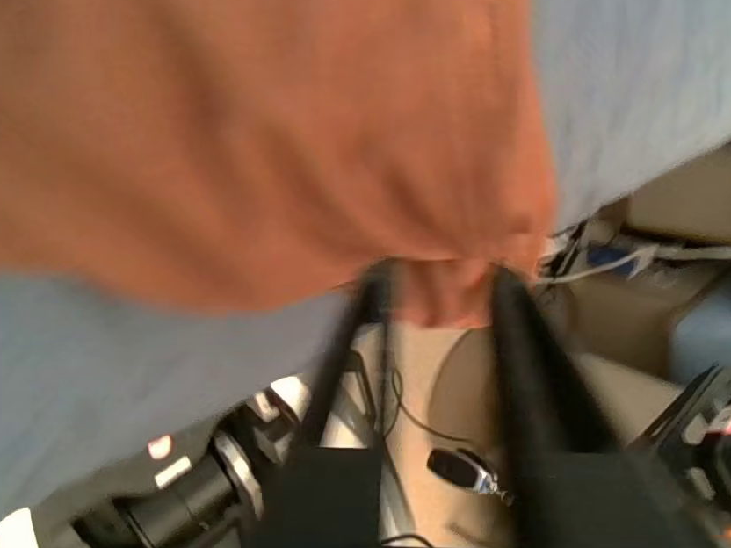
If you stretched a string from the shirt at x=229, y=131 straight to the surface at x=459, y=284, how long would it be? 14 cm
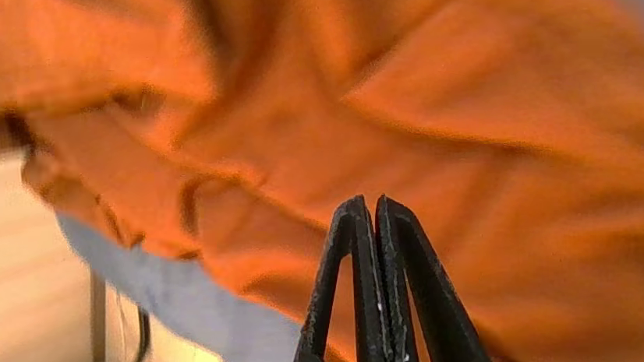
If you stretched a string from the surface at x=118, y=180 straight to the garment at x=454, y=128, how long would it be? 19 cm
